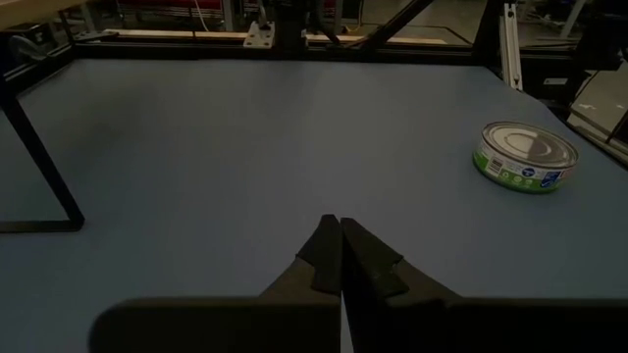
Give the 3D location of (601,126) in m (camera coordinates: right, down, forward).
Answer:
(2.135, -0.392, 2.356)

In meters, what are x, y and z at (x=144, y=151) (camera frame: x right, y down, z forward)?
(-0.178, -0.029, 0.329)

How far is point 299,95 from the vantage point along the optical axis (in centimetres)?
45.4

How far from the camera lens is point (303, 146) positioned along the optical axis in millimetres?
349

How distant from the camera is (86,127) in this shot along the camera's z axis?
0.36m

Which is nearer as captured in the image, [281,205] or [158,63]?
[281,205]

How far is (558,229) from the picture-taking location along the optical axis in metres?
0.26

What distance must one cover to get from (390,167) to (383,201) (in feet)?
0.18

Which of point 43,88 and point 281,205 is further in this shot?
point 43,88

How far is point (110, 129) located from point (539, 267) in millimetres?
436

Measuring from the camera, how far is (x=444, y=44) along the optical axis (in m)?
0.63

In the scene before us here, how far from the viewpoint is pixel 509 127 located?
332mm

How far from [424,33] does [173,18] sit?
105.97 inches

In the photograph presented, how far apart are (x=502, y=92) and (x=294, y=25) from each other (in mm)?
364

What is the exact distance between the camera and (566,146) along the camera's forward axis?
0.31 metres

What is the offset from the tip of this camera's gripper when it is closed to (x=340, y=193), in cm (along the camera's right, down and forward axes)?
(1.2, -0.6, 18.0)

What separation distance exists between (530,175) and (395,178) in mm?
120

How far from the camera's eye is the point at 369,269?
7.1 cm

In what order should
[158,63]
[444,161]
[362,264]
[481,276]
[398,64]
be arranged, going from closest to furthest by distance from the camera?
[362,264] < [481,276] < [444,161] < [158,63] < [398,64]

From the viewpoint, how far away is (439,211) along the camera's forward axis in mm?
276

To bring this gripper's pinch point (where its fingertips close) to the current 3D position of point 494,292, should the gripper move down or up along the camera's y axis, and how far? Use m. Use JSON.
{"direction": "down", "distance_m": 0.059}

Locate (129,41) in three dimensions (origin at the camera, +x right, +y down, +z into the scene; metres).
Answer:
(-0.334, -0.246, 0.561)

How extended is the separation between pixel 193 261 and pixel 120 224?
76 mm

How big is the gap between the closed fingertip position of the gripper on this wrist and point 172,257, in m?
0.17

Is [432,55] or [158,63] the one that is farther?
[432,55]

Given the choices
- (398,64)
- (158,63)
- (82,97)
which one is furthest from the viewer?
(398,64)

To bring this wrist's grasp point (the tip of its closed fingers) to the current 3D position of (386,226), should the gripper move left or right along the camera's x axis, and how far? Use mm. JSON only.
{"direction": "right", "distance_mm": 47}
